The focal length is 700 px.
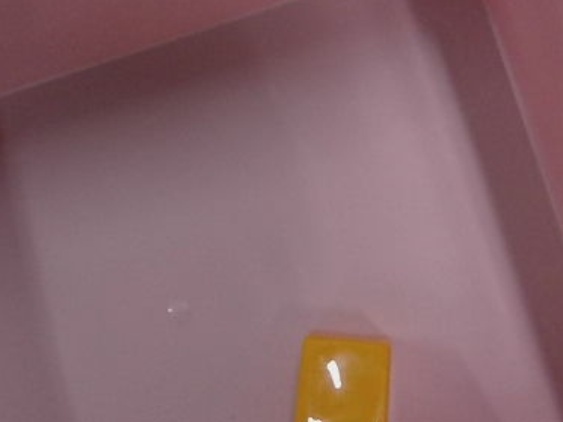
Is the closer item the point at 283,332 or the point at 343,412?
the point at 343,412

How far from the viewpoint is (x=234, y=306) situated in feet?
0.918

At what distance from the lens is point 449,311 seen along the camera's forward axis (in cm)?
26.7

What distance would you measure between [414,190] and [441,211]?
13 mm

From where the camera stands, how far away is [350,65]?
280mm

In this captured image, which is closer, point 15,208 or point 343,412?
point 343,412

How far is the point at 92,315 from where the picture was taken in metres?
0.288

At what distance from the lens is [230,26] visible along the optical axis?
29.0cm

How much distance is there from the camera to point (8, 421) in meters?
0.290

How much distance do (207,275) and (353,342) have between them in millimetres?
67

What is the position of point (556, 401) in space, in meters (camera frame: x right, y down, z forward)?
(0.101, 0.070, 0.258)

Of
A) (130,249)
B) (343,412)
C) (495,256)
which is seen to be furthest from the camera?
(130,249)

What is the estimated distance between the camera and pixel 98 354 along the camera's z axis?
0.286 m

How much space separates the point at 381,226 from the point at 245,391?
84 millimetres

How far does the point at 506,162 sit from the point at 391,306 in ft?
0.234

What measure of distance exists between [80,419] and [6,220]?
8.8cm

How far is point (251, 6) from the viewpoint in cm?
28.4

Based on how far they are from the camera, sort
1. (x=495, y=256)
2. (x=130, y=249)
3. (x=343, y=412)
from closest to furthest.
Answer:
(x=343, y=412), (x=495, y=256), (x=130, y=249)

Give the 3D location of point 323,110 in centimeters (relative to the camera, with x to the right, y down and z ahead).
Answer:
(1.7, -4.1, 28.0)

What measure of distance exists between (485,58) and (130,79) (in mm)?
146

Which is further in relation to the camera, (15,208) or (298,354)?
(15,208)

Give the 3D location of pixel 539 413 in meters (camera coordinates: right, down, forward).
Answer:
(0.095, 0.075, 0.259)

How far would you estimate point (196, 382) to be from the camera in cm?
27.9
